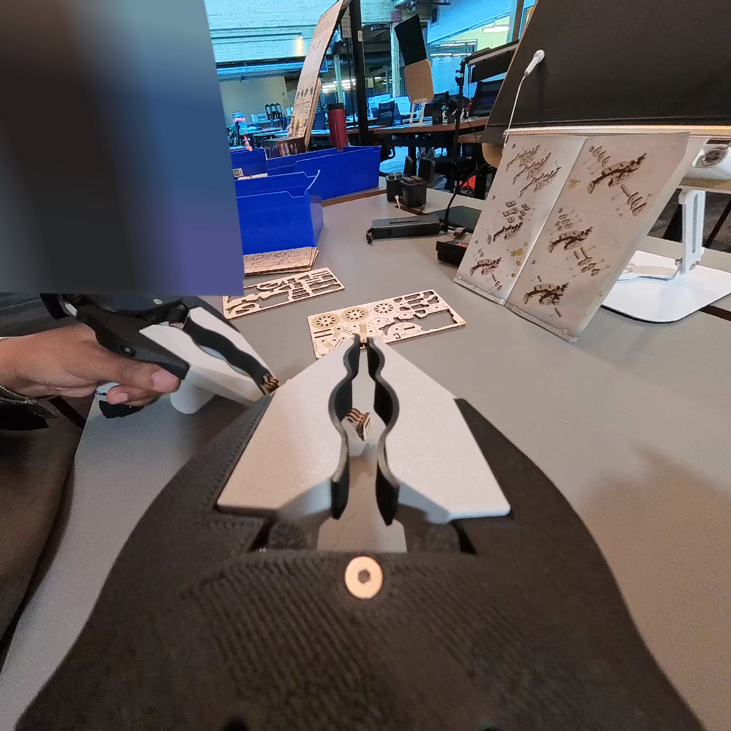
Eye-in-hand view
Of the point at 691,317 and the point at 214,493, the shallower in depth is the point at 214,493.
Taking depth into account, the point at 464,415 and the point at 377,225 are 573 millimeters apart.
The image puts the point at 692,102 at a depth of 231 millimeters.
